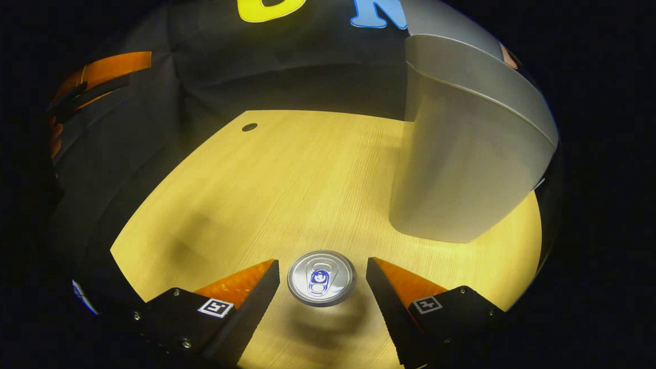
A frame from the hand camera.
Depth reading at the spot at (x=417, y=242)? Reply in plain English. Roughly 23.5 centimeters.
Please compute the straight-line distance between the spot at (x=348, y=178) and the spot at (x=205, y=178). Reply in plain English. Estimated: 34.0 centimeters.
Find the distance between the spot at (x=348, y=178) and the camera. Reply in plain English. Maybe 33.6 centimeters.
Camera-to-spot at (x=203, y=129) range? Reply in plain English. Around 70.6 centimeters.
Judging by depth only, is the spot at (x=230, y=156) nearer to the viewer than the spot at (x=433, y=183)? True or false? False
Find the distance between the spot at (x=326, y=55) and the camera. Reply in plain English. Approximately 41.8 centimeters.
